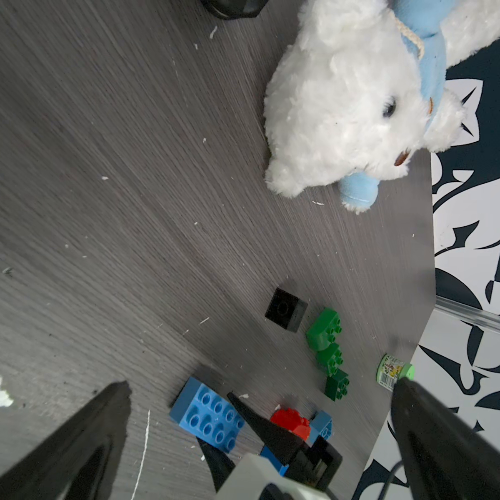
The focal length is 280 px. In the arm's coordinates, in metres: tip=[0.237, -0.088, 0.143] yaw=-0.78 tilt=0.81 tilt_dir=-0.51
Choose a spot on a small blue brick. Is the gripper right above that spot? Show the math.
Small blue brick: pixel (201, 412)
Spot straight below the gripper: (118, 283)
Offset right in the picture ≈ 0.045 m
Offset up in the picture ≈ -0.116 m
Picture right, in the arm's axes = (cos(yaw), sin(yaw)) = (cos(-0.78), sin(-0.78)) = (0.711, -0.703)
Picture up, in the arm's axes = (-sin(yaw), cos(yaw)) = (0.703, 0.711)
Move = offset right × picture right + offset up × picture up = 0.045 × (0.711, -0.703) + (-0.116) × (0.703, 0.711) = (-0.050, -0.114) m
Goal = tip + move = (0.237, -0.088) + (-0.050, -0.114) = (0.187, -0.202) m
Distance to move = √((-0.050)² + (-0.114)²) = 0.124 m
Lined up (within 0.02 m)? 0.124 ≥ 0.02, so no
